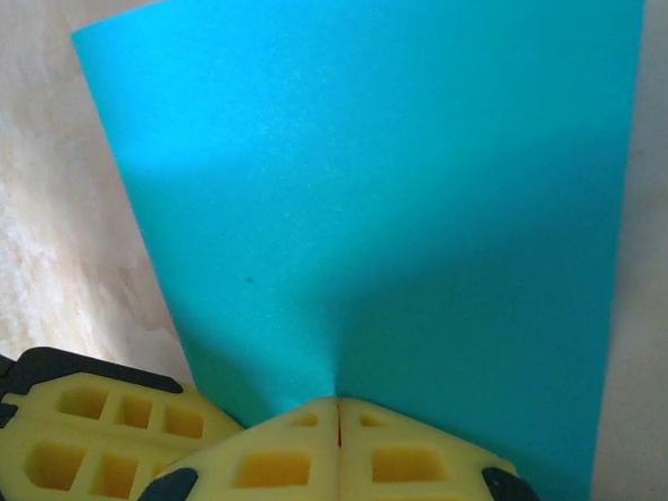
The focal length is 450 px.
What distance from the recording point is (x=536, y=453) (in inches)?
2.68

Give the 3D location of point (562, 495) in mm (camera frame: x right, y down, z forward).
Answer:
(35, 37, 67)

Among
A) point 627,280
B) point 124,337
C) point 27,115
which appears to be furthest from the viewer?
point 27,115

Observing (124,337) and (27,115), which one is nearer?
(124,337)

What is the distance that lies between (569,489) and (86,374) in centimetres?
10.8

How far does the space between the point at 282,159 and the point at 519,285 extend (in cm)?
4.7

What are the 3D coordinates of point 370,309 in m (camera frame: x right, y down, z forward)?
(0.007, 0.011, 0.080)

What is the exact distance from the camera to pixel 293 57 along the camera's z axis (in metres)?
0.075

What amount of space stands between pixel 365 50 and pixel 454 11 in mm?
14

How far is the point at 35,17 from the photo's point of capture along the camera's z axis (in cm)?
16.0

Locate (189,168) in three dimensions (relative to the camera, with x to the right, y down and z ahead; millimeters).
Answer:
(-34, -19, 105)

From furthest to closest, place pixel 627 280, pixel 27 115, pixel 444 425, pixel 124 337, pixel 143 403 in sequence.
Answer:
pixel 27 115 → pixel 124 337 → pixel 143 403 → pixel 444 425 → pixel 627 280

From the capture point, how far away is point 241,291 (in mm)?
105

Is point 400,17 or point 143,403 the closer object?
point 400,17

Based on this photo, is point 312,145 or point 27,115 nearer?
point 312,145

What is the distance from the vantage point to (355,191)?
0.248ft

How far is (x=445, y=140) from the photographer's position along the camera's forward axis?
6.4 cm

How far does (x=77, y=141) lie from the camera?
0.518 ft

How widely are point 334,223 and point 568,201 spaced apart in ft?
0.125

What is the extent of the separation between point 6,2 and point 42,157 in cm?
6.0

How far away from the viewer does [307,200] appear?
83 millimetres

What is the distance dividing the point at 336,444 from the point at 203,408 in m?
0.061

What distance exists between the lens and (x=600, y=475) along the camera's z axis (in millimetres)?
62
